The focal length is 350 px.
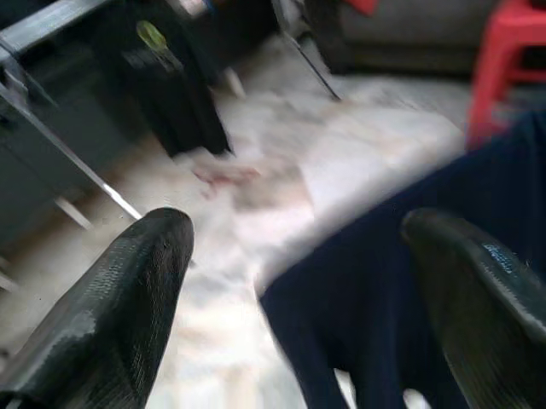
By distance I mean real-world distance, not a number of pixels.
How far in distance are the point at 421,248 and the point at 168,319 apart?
0.217 feet

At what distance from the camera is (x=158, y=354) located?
7.3 centimetres

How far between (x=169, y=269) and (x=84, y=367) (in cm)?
2.8

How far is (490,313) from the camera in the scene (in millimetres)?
63

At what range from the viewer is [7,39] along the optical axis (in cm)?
89.1

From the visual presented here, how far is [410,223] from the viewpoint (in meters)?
0.10

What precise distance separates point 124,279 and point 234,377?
0.98 metres

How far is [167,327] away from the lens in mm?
80

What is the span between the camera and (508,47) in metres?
0.97

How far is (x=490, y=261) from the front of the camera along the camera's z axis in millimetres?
67

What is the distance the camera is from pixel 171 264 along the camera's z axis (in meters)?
0.08

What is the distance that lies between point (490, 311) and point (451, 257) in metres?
0.01

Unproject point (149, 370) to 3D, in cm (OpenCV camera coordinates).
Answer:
(-2.6, 3.4, 7.0)

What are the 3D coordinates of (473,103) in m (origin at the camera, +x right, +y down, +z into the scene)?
(0.639, -0.319, 1.100)

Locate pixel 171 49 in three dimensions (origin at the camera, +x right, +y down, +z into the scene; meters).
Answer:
(-0.348, -0.509, 1.143)

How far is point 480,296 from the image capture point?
2.60 inches

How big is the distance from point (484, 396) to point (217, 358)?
101.3 centimetres

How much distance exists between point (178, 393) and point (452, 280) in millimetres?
1055
